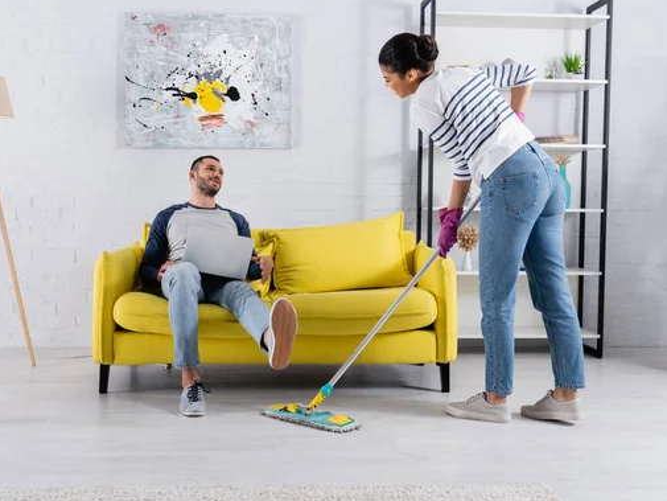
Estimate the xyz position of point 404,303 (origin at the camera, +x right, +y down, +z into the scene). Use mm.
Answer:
(281, 209, 3155)

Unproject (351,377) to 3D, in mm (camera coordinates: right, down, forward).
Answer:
(82, 564, 3550)

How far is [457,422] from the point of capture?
279cm

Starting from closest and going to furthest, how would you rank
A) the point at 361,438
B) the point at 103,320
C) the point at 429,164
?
the point at 361,438 → the point at 103,320 → the point at 429,164

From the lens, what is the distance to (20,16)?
416 cm

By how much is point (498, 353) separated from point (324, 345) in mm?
739

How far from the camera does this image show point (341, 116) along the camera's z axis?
4343 mm

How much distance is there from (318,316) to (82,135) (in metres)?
1.91

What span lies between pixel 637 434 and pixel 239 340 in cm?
149

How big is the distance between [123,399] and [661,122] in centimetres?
326

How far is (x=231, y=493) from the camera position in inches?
78.6

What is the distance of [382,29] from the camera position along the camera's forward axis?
14.2 ft

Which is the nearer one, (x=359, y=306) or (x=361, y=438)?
(x=361, y=438)

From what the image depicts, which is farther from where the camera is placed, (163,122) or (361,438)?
(163,122)

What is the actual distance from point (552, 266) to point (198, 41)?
7.76ft

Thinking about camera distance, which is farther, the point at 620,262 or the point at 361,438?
the point at 620,262

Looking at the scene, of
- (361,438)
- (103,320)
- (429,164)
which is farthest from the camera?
(429,164)

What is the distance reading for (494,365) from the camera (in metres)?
2.80

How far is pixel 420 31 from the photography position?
4.31m

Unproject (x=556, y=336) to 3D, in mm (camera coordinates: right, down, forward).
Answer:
(776, 299, 2797)

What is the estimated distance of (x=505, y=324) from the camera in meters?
2.75

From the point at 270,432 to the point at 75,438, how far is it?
622 millimetres

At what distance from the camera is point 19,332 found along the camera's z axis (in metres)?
4.27
